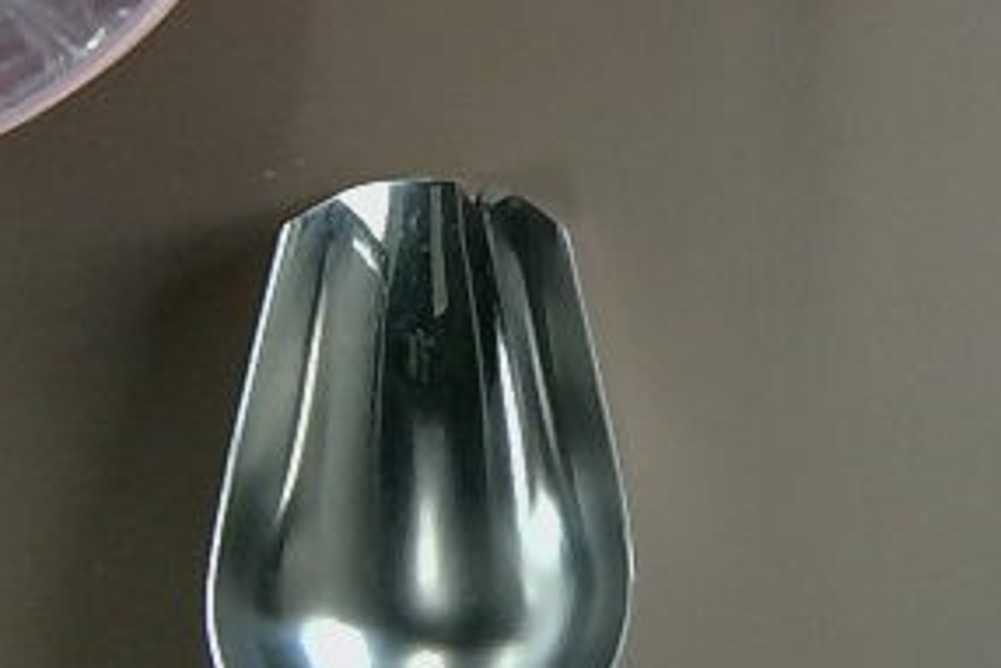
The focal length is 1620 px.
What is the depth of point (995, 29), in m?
0.43
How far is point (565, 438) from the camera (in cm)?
39.5
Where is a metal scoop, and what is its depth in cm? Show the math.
Location: (425, 543)
Edge pixels: (212, 571), (622, 643)
Size in pixels = sqrt((622 - 212)^2 + (643 - 571)^2) = 416 px
True size: about 9.7 cm
Depth = focal length * true size / size in pixels = 1620 * 9.7 / 416 = 37.8 cm
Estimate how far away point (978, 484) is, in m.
0.43
